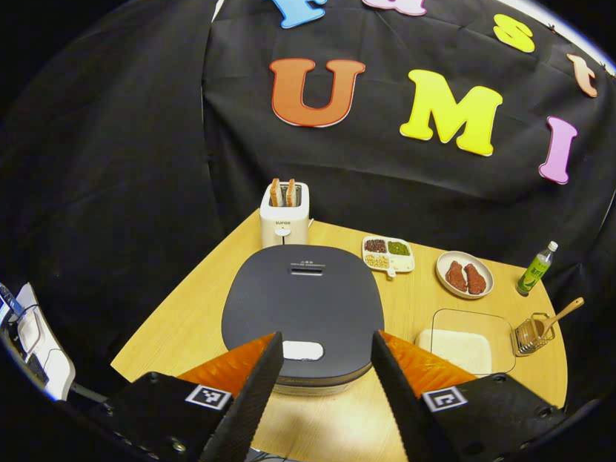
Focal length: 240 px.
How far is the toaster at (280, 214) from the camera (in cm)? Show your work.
Actual span ≈ 11.7 cm
Edges: (259, 216), (308, 213)
Span in the image = √((308 - 259)² + (216 - 213)²) = 49 px
Depth = focal length × actual span / span in the image = 240 × 11.7 / 49 = 57.3 cm
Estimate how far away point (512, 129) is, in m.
0.564
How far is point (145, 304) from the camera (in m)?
0.776
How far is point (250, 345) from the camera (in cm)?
12.0
